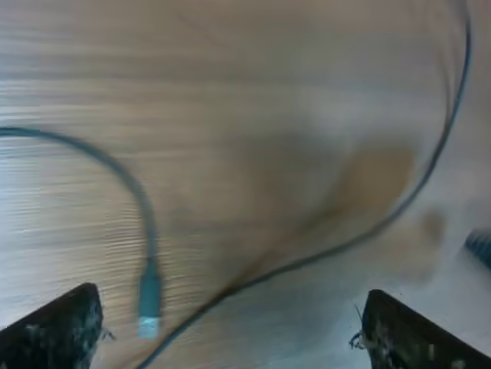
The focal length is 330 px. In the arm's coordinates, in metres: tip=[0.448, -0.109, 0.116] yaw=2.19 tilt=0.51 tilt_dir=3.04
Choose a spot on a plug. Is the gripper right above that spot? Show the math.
Plug: pixel (149, 300)
Going straight down, the gripper lands at: (166, 222)
Error right in the picture ≈ -0.012 m
Error up in the picture ≈ -0.049 m
Picture right, in the arm's axes = (cos(yaw), sin(yaw)) = (cos(2.19), sin(2.19)) = (-0.580, 0.814)
Picture up, in the arm's axes = (-sin(yaw), cos(yaw)) = (-0.814, -0.580)
Move = error right · picture right + error up · picture up = -0.012 · (-0.580, 0.814) + (-0.049) · (-0.814, -0.580) = (0.047, 0.019) m
Goal = tip + move = (0.448, -0.109) + (0.047, 0.019) = (0.495, -0.090) m
Distance to move = √(0.047² + 0.019²) = 0.051 m
Lined up (within 0.02 m)? 0.051 ≥ 0.02, so no
